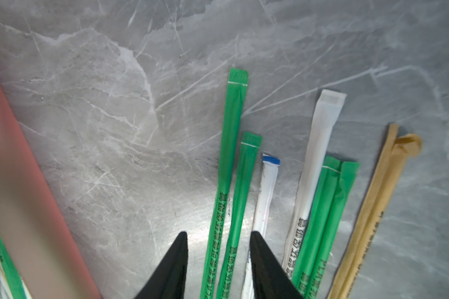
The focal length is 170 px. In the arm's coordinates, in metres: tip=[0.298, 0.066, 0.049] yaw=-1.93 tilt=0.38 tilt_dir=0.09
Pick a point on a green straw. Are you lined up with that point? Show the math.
Green straw: at (238, 76)
Spot straight below the gripper: (228, 209)
Offset right in the picture: about 0.006 m
Offset up in the picture: about 0.091 m
Picture right, in the arm's axes = (cos(yaw), sin(yaw)) = (cos(-1.93), sin(-1.93)) = (-0.352, -0.936)
Picture up, in the arm's axes = (-sin(yaw), cos(yaw)) = (0.936, -0.352)
Move = offset right * picture right + offset up * picture up = 0.006 * (-0.352, -0.936) + 0.091 * (0.936, -0.352) = (0.083, -0.038) m
Goal = tip + move = (0.298, 0.066) + (0.083, -0.038) = (0.381, 0.028) m
Length of the move = sqrt(0.083^2 + (-0.038)^2) = 0.091 m
Lined up (within 0.02 m)? 0.091 >= 0.02, so no
